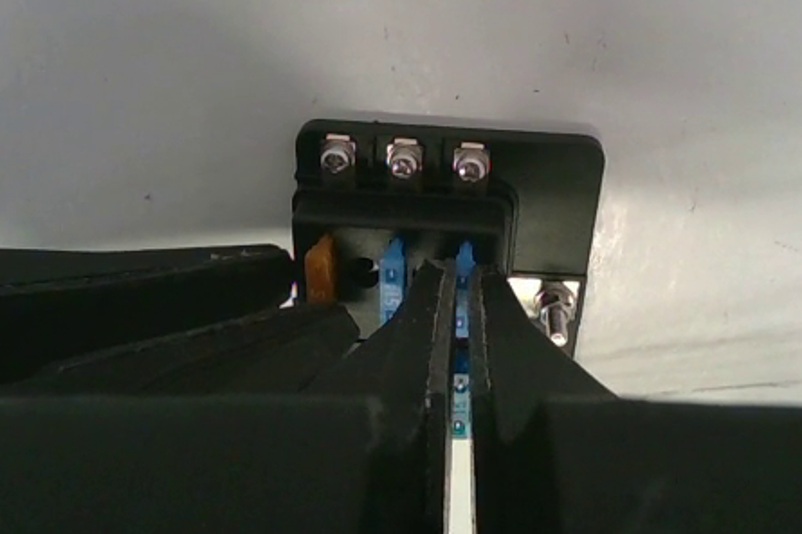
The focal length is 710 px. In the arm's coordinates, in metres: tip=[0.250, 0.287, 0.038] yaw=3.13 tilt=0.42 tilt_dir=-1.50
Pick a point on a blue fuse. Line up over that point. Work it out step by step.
Blue fuse: at (391, 269)
Spot straight below the gripper: (451, 254)
Error right in the picture ~ -0.012 m
Error up in the picture ~ -0.001 m
Picture right, in the arm's axes = (cos(yaw), sin(yaw)) = (cos(3.13), sin(3.13)) = (-1.000, 0.012)
Picture up, in the arm's axes = (-sin(yaw), cos(yaw)) = (-0.012, -1.000)
Move = error right * picture right + error up * picture up = -0.012 * (-1.000, 0.012) + (-0.001) * (-0.012, -1.000) = (0.012, 0.001) m
Target = tip + move = (0.250, 0.287) + (0.012, 0.001) = (0.262, 0.288) m
Distance to move = sqrt(0.012**2 + 0.001**2) = 0.012 m
Lined up to begin with (within 0.02 m)? 0.012 < 0.02, so yes
